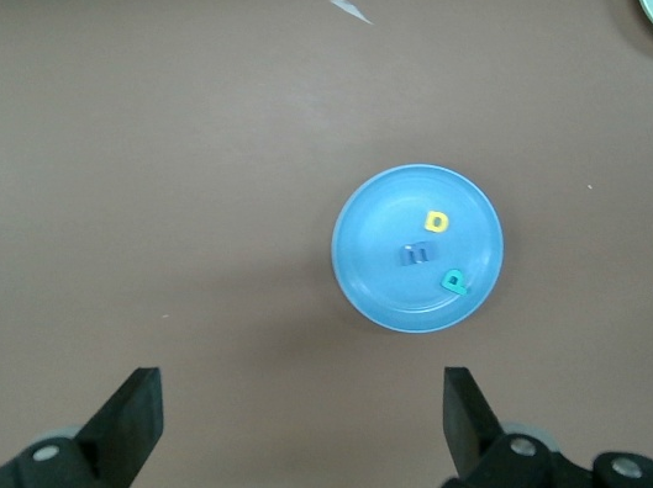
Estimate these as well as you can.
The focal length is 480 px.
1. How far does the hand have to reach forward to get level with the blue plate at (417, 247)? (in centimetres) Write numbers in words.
Forty centimetres.
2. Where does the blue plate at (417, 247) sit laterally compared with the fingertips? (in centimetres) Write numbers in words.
Eleven centimetres to the right.
